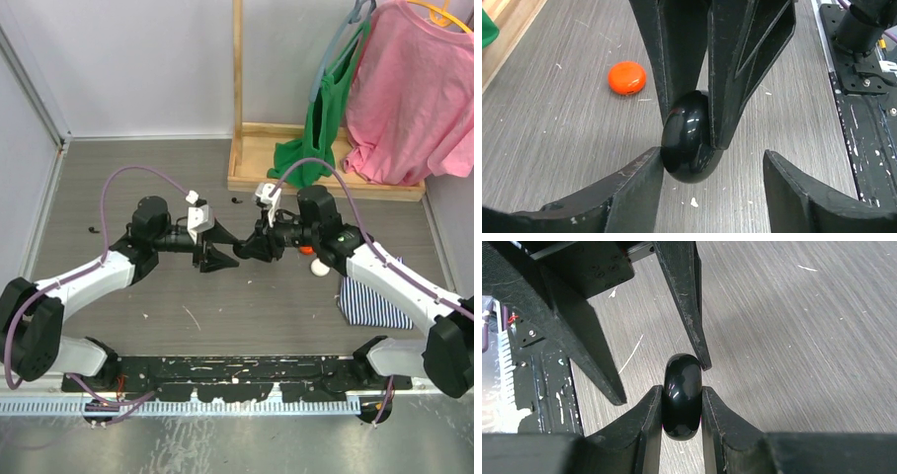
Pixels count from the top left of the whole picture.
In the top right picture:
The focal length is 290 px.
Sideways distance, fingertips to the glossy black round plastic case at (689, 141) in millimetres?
10 mm left
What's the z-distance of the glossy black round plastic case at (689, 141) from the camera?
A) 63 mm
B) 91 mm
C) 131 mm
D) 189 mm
C)
